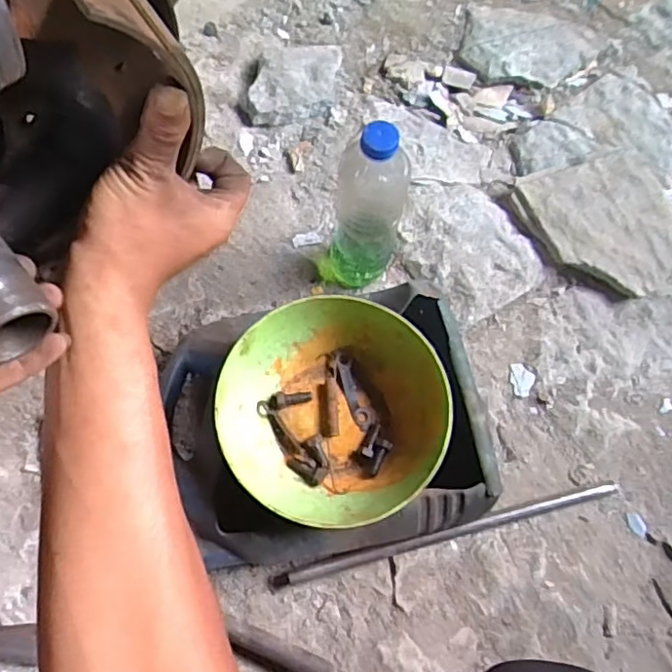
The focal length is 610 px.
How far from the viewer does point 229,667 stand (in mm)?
296

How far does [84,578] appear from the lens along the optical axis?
0.277 m

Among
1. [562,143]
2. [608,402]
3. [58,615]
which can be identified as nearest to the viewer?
[58,615]

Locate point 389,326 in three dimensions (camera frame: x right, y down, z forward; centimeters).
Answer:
(4.8, -0.8, 55.5)

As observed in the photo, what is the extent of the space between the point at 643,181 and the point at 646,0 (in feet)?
0.976

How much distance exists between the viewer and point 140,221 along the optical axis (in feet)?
1.042

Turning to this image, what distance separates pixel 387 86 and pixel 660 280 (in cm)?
40.5

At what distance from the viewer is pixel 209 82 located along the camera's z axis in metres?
0.736

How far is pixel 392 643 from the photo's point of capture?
55.7cm

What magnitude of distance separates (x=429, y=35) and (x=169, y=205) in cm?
62.7

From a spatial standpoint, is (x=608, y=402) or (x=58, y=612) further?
(x=608, y=402)

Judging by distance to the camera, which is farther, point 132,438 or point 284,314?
point 284,314

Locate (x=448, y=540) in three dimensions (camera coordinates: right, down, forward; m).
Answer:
(0.110, 0.199, 0.595)

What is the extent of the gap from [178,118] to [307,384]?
33.0 centimetres

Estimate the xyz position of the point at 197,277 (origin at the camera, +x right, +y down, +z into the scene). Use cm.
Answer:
(-15.5, -6.6, 68.1)

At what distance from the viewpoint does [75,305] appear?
12.14 inches

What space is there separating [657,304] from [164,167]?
59.3cm

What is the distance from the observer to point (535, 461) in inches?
25.16

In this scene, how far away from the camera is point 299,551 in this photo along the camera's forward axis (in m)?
0.535

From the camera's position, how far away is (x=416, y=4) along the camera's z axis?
81.8cm

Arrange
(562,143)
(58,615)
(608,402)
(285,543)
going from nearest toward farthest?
(58,615) < (285,543) < (608,402) < (562,143)

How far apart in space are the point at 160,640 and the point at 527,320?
0.528m

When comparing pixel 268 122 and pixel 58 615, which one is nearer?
pixel 58 615
